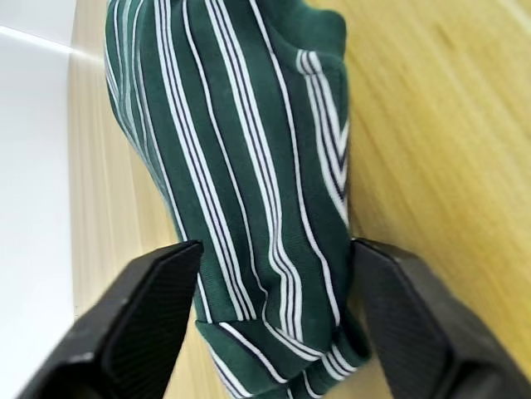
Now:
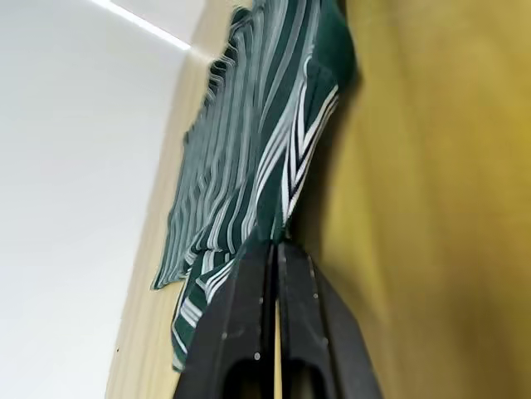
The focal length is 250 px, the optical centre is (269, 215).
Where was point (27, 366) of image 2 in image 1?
out of view
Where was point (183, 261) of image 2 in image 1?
hidden
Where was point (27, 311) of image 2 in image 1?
out of view
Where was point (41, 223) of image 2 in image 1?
out of view
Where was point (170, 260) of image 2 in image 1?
hidden
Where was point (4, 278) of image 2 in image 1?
out of view
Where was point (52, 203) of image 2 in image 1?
out of view
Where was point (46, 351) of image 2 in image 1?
out of view
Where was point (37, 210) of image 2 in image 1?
out of view
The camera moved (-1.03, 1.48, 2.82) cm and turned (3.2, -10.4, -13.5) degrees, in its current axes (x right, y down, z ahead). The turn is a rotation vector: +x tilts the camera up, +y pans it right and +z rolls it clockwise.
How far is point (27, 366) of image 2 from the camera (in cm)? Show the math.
Match in image 1: out of view, so can't triangulate
Depth ≈ 45.3 cm
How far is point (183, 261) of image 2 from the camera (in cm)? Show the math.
Match in image 1: hidden, so can't triangulate
Depth ≈ 26.2 cm
